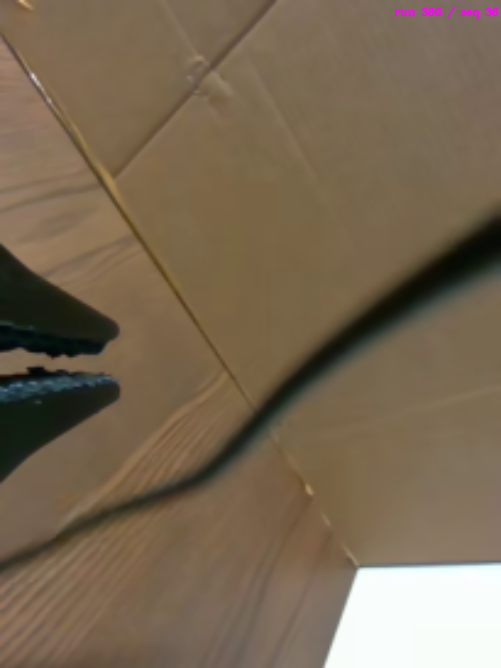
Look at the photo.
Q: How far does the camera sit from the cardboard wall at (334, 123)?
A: 40.6 cm.
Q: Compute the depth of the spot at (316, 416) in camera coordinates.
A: 54.7 cm.
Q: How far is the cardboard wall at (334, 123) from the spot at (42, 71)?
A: 34.2 cm.
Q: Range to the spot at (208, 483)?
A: 49.3 cm.
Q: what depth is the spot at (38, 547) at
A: 34.6 cm.
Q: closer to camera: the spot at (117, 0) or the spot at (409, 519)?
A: The spot at (117, 0).
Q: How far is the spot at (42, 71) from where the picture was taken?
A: 51.8 cm.
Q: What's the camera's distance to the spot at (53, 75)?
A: 51.4 cm.
